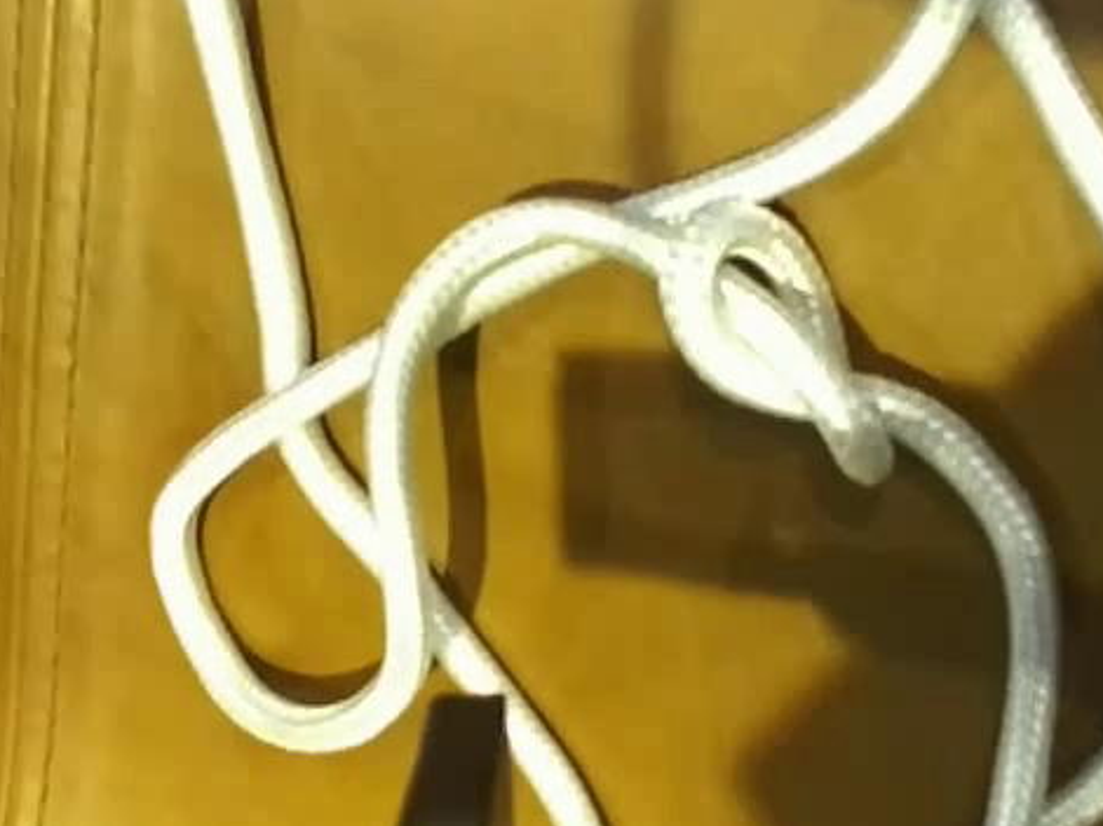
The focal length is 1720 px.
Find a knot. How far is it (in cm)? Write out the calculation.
Location: (749, 315)
Edges: (702, 377), (839, 322)
Size in the image = sqrt((839 - 702)^2 + (377 - 322)^2) = 148 px
True size: about 1.9 cm
Distance = focal length * true size / size in the image = 1720 * 1.9 / 148 = 22.1 cm
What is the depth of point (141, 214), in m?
0.242
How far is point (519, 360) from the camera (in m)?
0.237
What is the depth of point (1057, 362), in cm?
22.2
